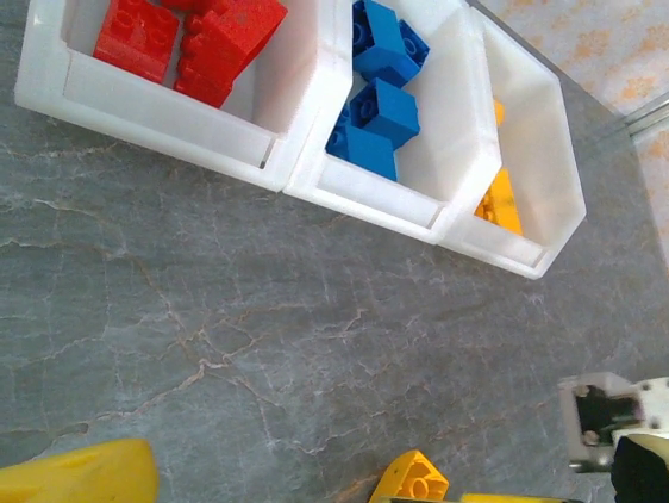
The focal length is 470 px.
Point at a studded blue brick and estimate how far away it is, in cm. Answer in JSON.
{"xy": [385, 110], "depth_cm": 32.2}
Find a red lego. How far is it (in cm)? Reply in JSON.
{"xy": [136, 41], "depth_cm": 23.5}
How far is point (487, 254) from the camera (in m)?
0.351
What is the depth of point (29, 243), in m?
0.199
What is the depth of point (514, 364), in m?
0.388
